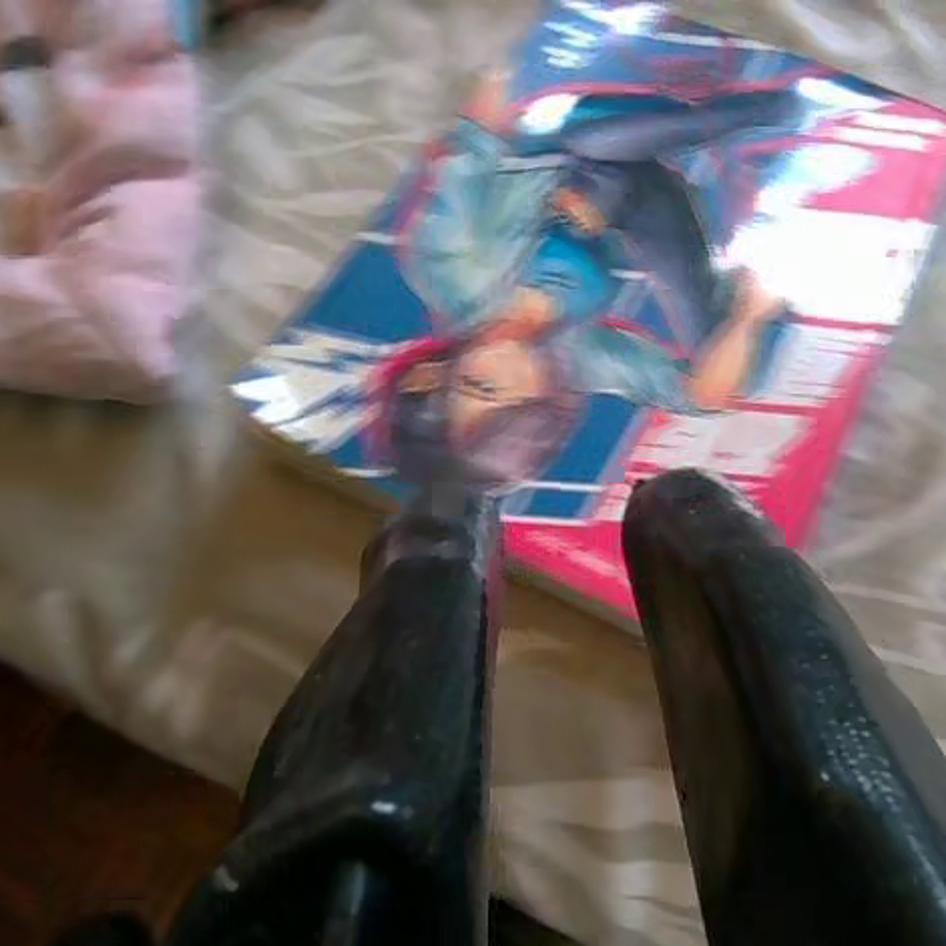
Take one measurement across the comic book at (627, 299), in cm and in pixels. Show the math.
Real span: about 14.9 cm
Opposite edges: (389, 199), (859, 397)
Apparent span = sqrt((859 - 389)^2 + (397 - 199)^2) = 510 px
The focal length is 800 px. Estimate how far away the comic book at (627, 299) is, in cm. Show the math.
Distance from the camera = focal length * real span / apparent span = 800 * 14.9 / 510 = 23.4 cm
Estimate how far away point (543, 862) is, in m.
0.205
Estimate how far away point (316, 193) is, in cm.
26.1
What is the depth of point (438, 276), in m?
0.232
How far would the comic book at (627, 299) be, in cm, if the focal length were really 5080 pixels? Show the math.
Distance from the camera = focal length * real span / apparent span = 5080 * 14.9 / 510 = 148.4 cm
